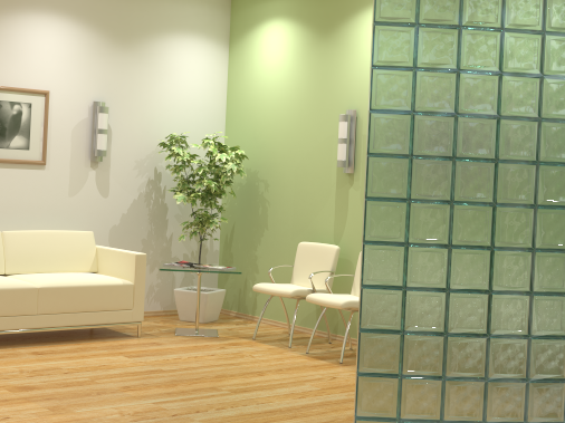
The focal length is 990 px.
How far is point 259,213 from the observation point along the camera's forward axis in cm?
1008

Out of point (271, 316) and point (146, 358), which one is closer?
point (146, 358)

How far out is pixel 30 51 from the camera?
903 cm

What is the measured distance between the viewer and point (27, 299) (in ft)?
26.3

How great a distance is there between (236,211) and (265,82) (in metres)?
1.39

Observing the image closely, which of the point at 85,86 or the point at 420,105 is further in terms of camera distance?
the point at 85,86

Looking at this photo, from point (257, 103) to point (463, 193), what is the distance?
5785 millimetres

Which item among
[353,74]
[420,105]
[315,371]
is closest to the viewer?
[420,105]

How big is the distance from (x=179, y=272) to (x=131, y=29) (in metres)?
2.54

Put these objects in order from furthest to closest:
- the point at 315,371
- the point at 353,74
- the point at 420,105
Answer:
the point at 353,74
the point at 315,371
the point at 420,105

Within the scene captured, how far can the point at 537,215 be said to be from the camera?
4.60 m

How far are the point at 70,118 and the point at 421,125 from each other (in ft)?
18.1

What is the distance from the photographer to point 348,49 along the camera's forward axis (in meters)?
9.12

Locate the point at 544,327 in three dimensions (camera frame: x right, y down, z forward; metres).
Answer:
(1.20, 0.53, 4.64)

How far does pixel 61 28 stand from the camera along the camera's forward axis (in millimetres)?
9212

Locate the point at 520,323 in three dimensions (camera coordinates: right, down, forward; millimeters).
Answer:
(1088, 509, 4612)

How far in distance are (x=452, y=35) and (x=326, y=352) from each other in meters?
4.52

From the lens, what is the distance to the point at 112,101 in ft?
31.5

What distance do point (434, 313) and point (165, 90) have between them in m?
6.02

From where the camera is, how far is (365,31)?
896cm

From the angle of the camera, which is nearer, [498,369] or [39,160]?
[498,369]

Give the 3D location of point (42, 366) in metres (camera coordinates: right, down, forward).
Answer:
(-1.76, 1.14, 7.26)

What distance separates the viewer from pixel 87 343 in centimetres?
832
